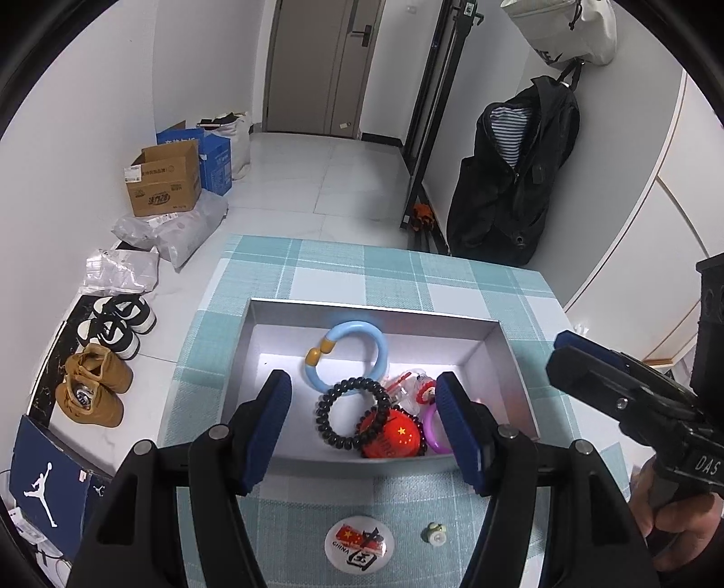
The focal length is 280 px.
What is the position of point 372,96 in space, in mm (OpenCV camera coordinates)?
(93, -1763, 1828)

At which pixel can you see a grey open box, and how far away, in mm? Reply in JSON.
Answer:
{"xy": [512, 362], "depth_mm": 174}

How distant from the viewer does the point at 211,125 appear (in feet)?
3.204

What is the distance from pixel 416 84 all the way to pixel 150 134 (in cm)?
200.2

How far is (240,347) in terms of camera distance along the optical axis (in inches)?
5.97

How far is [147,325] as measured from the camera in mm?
622

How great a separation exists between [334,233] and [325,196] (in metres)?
0.337

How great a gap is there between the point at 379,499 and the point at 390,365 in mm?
108

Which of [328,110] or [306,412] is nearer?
[306,412]

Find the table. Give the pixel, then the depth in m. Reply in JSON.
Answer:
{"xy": [407, 272], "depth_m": 0.319}

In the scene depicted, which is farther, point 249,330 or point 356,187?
point 356,187

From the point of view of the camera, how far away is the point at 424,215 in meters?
1.136

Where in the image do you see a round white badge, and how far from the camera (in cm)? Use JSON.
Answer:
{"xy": [360, 545], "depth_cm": 12.4}

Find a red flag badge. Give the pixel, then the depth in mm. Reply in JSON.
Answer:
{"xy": [396, 437], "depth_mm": 173}

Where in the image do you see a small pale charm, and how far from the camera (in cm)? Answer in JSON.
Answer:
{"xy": [435, 533], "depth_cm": 13.1}

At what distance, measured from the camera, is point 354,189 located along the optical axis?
138.8cm

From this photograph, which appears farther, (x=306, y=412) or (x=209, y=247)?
(x=209, y=247)

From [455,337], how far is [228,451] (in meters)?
0.179

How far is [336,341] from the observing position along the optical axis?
0.609ft

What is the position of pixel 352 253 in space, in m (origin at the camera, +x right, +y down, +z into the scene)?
(-0.011, -0.065, 0.323)

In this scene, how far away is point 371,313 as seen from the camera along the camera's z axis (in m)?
0.184

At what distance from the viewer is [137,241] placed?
74.3 centimetres

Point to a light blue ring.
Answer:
[362, 335]
